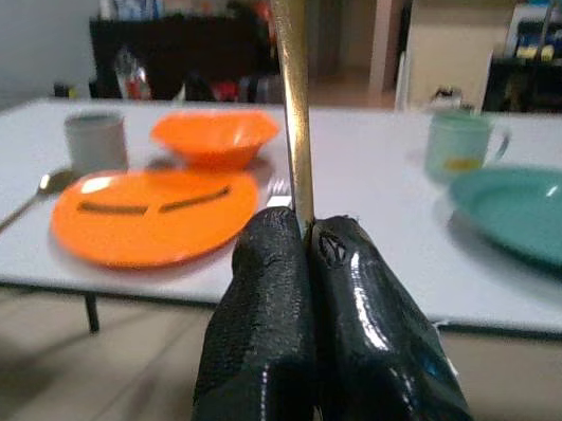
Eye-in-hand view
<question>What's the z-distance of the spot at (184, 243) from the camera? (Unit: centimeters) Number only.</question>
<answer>40.2</answer>
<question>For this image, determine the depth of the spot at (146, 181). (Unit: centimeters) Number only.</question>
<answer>52.2</answer>
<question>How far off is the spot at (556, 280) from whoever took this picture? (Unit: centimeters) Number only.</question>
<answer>37.4</answer>
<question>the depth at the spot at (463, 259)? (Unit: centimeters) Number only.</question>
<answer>40.0</answer>
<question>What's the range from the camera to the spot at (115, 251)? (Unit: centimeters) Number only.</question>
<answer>38.5</answer>
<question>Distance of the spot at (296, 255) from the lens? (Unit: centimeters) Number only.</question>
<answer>7.5</answer>
